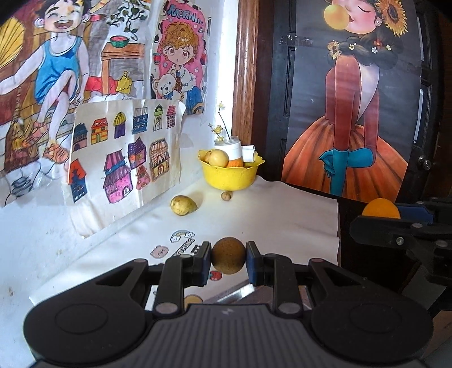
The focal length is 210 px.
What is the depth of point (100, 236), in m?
0.401
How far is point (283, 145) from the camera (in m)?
0.913
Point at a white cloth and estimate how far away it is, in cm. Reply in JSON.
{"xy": [289, 221], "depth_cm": 54.1}
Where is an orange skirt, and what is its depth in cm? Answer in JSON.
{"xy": [380, 180], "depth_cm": 77.6}
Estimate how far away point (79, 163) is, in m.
0.318
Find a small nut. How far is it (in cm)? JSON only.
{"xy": [226, 196], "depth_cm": 61.8}
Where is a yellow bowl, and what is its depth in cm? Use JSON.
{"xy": [231, 179], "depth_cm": 63.0}
